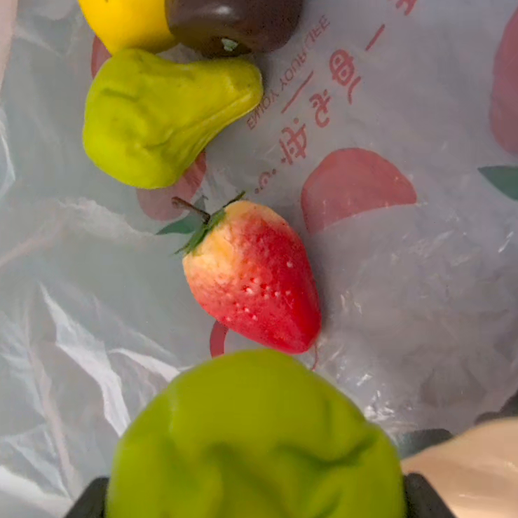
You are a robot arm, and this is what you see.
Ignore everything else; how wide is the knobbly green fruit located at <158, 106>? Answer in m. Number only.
0.068
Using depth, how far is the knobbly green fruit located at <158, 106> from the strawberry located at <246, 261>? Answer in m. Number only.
0.082
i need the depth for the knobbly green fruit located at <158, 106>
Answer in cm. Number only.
22.4
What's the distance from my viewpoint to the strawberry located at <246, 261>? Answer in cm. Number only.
20.8
